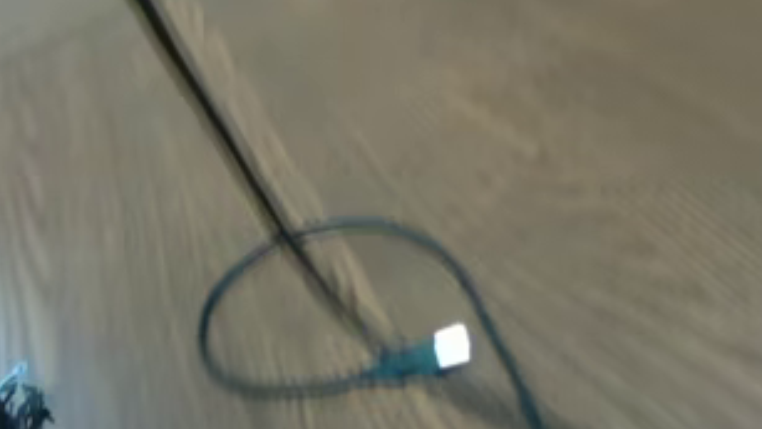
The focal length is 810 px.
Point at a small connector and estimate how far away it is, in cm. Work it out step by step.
Location: (438, 355)
Opposite edges: (376, 381), (467, 341)
Size in pixels = √((467 - 376)² + (381 - 341)²) = 99 px
Physical size ≈ 4.4 cm
Depth = focal length × physical size / size in pixels = 810 × 4.4 / 99 = 36.0 cm
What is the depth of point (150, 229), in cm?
49.6
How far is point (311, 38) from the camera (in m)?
0.65
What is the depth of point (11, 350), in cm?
43.7
